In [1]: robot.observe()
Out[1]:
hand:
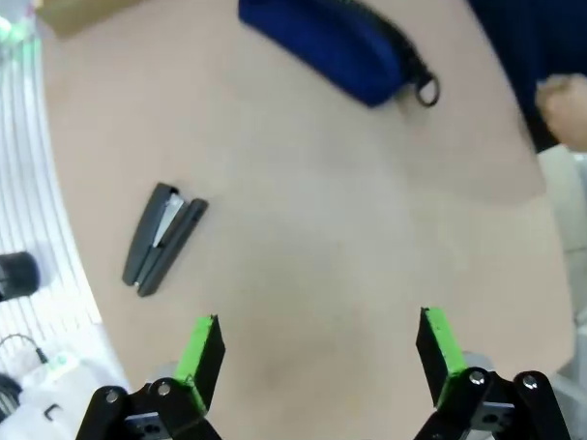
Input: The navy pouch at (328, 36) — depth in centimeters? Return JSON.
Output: {"value_cm": 34.2}
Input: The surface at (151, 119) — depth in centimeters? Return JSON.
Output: {"value_cm": 37.2}
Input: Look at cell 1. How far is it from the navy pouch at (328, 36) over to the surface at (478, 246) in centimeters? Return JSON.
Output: {"value_cm": 29.9}
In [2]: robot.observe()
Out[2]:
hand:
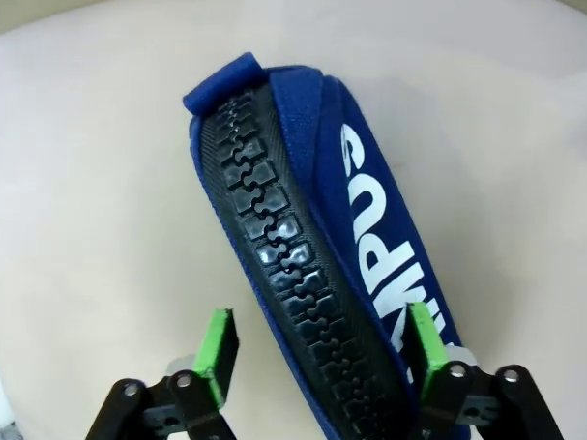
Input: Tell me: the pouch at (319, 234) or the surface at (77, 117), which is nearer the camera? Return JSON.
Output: {"value": "pouch at (319, 234)"}
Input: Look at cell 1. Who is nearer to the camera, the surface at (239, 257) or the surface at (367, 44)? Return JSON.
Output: {"value": "surface at (367, 44)"}
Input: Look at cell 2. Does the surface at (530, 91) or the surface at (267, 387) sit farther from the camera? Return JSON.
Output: {"value": "surface at (267, 387)"}
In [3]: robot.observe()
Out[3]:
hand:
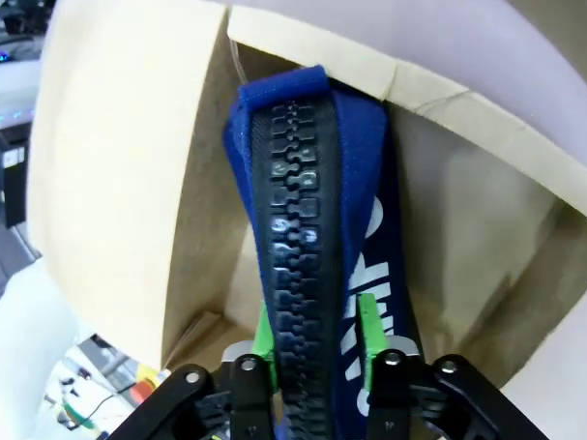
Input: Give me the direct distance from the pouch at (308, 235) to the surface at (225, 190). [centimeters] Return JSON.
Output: {"value_cm": 11.2}
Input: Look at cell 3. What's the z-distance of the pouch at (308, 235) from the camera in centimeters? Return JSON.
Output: {"value_cm": 9.9}
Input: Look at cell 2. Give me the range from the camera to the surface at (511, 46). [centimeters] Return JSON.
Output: {"value_cm": 14.7}
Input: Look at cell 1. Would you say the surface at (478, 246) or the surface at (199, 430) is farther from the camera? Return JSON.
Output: {"value": "surface at (478, 246)"}
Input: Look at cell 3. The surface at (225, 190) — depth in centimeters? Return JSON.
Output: {"value_cm": 20.0}
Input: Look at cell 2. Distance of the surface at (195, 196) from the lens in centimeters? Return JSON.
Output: {"value_cm": 19.0}
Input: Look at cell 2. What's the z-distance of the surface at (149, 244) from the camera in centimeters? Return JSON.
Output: {"value_cm": 20.1}
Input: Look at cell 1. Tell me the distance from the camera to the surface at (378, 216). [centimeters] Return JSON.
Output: {"value_cm": 38.2}
